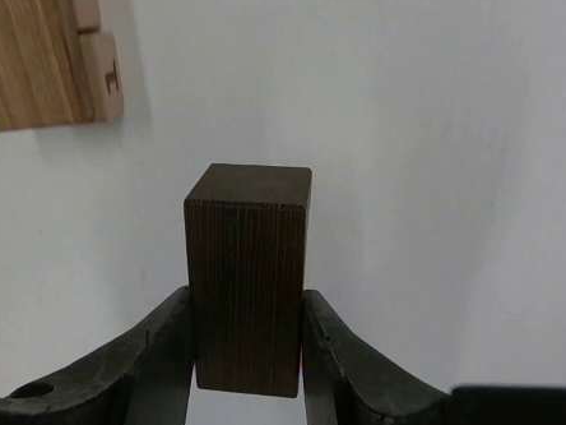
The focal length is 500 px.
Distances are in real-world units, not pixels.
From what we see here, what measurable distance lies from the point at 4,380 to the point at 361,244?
0.659 ft

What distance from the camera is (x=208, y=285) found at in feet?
0.417

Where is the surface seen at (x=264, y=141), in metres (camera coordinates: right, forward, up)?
(-0.008, 0.219, 0.031)

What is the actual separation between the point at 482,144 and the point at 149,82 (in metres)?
0.147

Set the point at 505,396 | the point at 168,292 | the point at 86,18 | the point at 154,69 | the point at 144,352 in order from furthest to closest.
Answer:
the point at 168,292
the point at 154,69
the point at 86,18
the point at 144,352
the point at 505,396

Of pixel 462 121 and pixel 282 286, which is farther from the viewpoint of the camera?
pixel 462 121

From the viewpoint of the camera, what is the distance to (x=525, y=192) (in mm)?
239

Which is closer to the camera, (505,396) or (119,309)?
(505,396)

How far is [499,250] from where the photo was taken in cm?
25.0

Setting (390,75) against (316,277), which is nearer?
(390,75)

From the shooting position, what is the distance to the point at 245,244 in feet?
0.398

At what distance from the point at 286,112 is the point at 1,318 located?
0.565 ft

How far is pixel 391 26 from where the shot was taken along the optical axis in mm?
206

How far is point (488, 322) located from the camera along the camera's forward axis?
0.874ft

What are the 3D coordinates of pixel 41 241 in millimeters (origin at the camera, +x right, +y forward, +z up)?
(-112, 228, -14)

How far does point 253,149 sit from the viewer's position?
220mm

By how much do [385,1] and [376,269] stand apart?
0.396ft

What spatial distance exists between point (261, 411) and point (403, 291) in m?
0.105

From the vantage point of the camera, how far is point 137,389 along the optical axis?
8.1cm

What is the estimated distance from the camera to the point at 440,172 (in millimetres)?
232

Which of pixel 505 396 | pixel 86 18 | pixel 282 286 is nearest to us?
pixel 505 396

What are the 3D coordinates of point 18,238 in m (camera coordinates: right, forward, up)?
(-0.122, 0.226, -0.012)

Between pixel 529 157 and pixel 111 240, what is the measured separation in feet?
0.644
